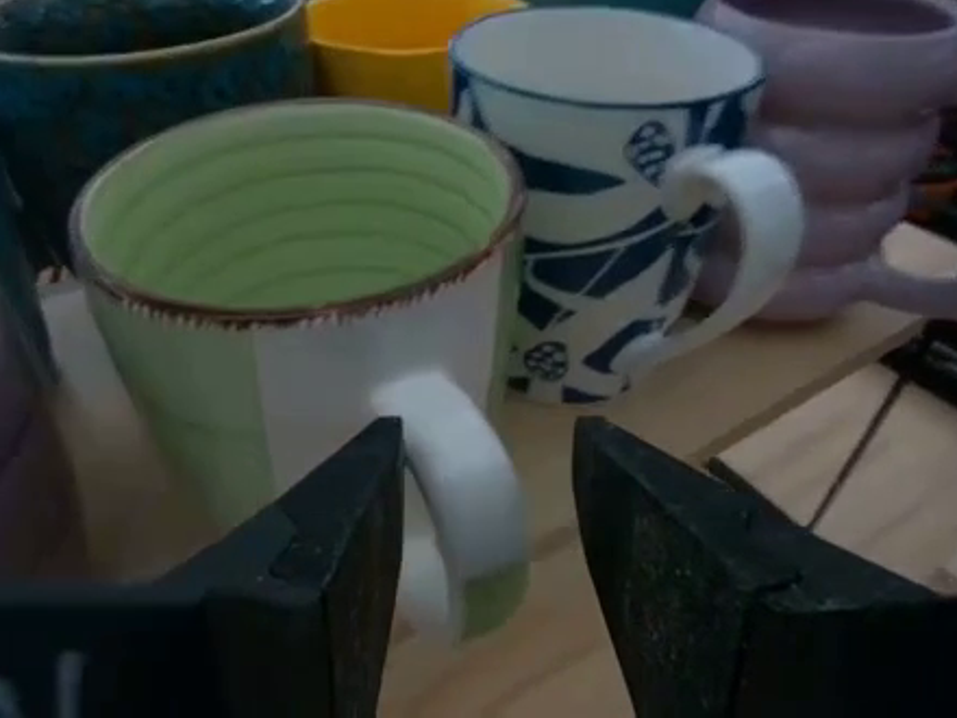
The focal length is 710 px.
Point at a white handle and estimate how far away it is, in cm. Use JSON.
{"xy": [742, 175], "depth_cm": 16.2}
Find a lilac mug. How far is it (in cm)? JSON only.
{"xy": [873, 57], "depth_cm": 19.8}
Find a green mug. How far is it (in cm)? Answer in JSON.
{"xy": [292, 236], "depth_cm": 18.3}
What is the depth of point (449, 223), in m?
0.169
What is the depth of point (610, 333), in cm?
20.8
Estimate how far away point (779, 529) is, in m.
0.069
